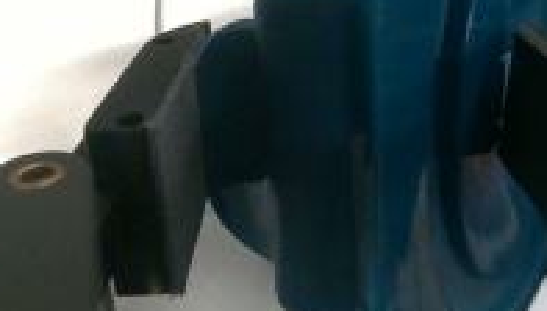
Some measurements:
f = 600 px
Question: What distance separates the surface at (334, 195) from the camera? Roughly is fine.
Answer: 10 cm

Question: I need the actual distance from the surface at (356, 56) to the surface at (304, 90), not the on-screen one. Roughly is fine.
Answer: 1 cm

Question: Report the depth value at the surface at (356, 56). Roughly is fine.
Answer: 8 cm

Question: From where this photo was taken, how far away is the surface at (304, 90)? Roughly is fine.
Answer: 9 cm

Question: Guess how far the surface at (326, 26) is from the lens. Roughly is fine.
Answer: 8 cm

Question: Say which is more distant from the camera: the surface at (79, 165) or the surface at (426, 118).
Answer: the surface at (426, 118)

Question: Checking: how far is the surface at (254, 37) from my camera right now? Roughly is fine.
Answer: 10 cm

